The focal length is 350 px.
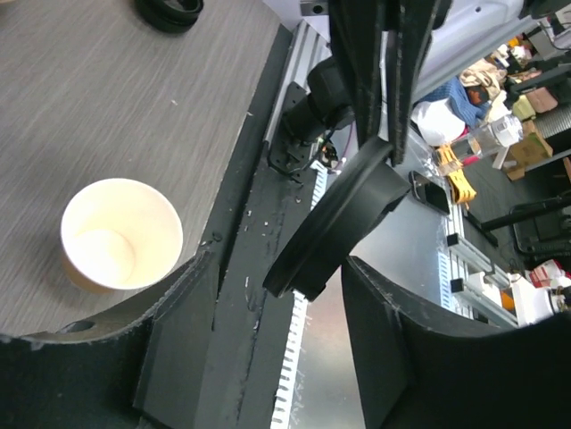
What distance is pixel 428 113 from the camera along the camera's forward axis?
0.87 metres

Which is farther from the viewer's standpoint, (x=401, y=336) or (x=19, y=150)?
(x=19, y=150)

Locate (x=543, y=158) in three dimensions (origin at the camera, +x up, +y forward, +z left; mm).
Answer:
(665, 3994, -2969)

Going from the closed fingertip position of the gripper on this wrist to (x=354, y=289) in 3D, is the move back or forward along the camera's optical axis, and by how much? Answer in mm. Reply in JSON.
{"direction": "back", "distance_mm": 29}

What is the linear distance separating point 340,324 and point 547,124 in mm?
4877

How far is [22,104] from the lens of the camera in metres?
0.33

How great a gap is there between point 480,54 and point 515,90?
1.890ft

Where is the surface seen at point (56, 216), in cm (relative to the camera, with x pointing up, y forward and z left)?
(0.0, 32.0, 21.2)

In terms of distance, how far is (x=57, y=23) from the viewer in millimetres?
386

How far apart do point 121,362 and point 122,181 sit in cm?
24.2

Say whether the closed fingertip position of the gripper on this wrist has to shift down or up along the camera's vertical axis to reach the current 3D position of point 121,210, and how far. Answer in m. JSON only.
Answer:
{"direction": "up", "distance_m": 0.023}

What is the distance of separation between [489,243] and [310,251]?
3.52m

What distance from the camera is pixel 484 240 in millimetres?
3077

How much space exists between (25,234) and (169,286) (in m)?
0.28

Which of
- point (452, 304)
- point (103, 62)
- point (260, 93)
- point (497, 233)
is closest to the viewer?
point (103, 62)

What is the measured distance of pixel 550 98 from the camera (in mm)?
4034

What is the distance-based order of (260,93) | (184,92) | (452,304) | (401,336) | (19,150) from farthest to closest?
(452,304)
(260,93)
(184,92)
(19,150)
(401,336)

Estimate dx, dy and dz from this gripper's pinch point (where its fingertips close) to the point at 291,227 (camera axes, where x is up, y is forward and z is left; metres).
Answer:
(0.002, 0.354, -0.010)

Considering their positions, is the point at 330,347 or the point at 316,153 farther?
the point at 316,153

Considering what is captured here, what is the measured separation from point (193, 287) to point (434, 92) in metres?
0.91

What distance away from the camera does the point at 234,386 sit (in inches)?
14.54

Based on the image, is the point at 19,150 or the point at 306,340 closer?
the point at 19,150

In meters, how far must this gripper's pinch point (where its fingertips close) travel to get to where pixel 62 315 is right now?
0.25

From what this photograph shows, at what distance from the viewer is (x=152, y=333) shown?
7.4 centimetres

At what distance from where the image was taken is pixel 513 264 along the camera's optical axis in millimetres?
3334

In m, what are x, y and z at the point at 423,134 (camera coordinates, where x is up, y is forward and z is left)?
(0.211, 0.901, -0.354)

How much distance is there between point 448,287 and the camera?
73.4 centimetres
